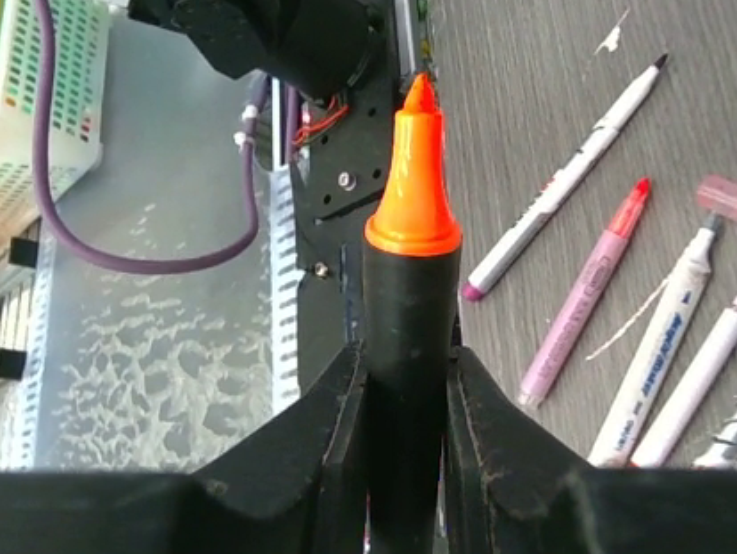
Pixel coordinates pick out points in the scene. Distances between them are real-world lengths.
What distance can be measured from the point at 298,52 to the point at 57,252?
0.428 meters

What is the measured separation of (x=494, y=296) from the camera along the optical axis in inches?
12.70

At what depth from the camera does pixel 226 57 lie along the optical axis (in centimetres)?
36.4

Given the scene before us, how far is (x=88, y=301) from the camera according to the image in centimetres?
62.6

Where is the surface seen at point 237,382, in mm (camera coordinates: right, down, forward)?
(-81, 66, 445)

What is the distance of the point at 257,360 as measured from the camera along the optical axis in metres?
0.435

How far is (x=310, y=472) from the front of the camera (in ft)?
0.263

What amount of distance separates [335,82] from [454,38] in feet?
0.238

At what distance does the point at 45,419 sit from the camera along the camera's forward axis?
0.635 m

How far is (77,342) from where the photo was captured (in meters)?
0.622

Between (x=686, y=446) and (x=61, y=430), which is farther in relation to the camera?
(x=61, y=430)

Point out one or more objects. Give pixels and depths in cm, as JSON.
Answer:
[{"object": "stubby black marker", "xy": [406, 307], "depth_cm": 11.0}]

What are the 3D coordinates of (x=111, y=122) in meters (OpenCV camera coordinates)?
(-0.243, -0.147, 0.678)

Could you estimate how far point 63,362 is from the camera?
634 mm

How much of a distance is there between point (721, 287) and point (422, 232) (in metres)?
0.188

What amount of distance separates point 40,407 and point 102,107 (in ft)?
0.944

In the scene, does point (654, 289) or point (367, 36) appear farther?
point (367, 36)

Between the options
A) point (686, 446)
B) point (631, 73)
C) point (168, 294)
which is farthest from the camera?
point (168, 294)
